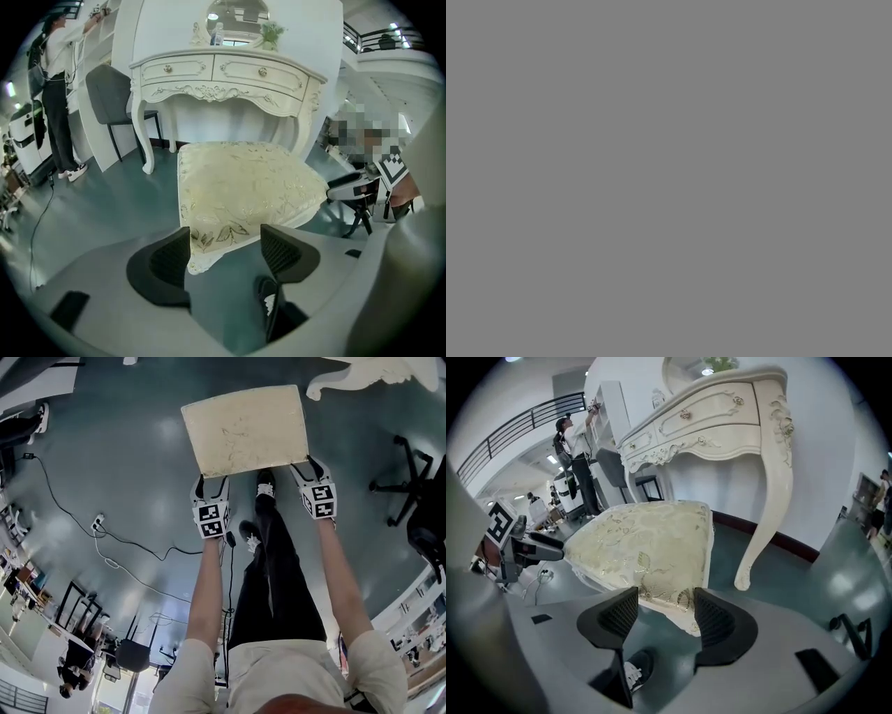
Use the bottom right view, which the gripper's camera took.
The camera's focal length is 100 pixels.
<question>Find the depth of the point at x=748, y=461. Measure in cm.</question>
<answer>45.6</answer>
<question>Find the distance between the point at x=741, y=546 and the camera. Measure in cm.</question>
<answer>63.3</answer>
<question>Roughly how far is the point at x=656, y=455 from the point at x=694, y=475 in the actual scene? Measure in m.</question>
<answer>0.477</answer>
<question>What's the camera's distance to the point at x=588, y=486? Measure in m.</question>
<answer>1.226</answer>
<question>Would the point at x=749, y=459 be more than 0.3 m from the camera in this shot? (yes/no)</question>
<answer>Yes</answer>
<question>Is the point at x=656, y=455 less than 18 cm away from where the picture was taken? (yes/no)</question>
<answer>No</answer>
